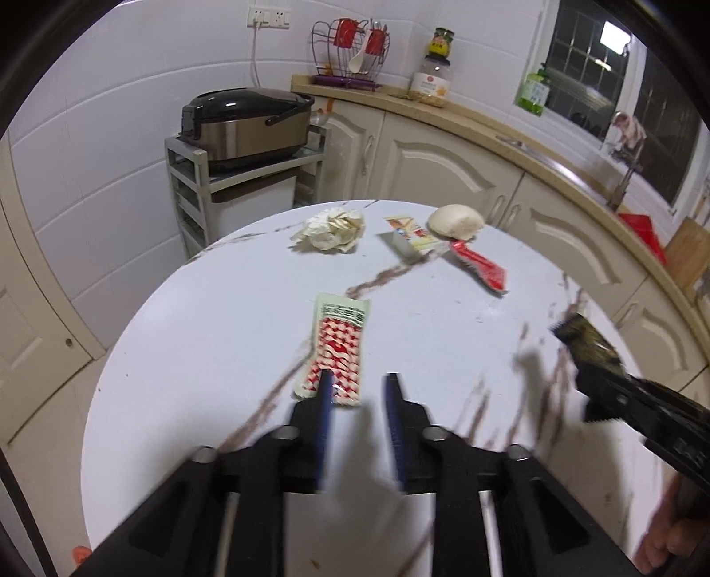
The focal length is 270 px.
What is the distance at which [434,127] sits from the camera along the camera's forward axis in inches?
24.04

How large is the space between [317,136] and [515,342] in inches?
32.63

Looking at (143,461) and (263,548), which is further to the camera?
(143,461)

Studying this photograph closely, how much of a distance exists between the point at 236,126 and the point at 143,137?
335 millimetres

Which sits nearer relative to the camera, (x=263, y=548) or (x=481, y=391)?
(x=263, y=548)

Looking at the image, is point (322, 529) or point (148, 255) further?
point (148, 255)

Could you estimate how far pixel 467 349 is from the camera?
203 millimetres

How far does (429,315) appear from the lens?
0.221m

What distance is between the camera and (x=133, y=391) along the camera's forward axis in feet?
0.446

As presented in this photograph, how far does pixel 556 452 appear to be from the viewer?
0.151 m

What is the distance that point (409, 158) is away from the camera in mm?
712

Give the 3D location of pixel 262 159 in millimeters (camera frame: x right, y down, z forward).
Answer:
(-242, -404, 642)

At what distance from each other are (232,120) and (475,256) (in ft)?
1.977

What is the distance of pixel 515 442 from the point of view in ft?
0.510

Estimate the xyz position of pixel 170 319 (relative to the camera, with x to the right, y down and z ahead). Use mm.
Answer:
(-137, 5, 179)

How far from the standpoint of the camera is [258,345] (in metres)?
0.178

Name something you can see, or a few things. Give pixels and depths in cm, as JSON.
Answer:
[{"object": "flat checkered sachet", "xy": [337, 351], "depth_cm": 17.8}]

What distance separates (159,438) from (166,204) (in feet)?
2.932
